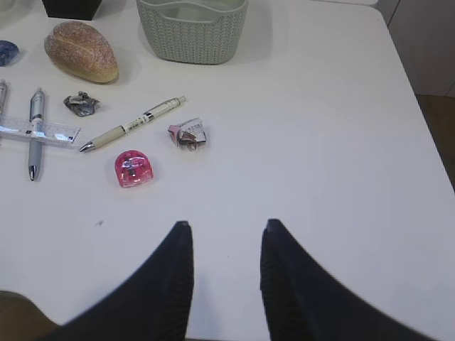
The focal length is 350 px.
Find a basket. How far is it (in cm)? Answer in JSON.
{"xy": [193, 32], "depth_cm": 46.8}
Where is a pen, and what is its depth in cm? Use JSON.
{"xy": [131, 126], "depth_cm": 42.7}
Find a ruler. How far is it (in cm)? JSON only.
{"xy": [39, 131], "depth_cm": 41.0}
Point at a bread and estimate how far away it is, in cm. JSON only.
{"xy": [80, 52], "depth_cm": 44.3}
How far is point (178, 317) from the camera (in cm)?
8.2
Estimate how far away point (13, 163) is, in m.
0.391
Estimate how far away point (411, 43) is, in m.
1.416
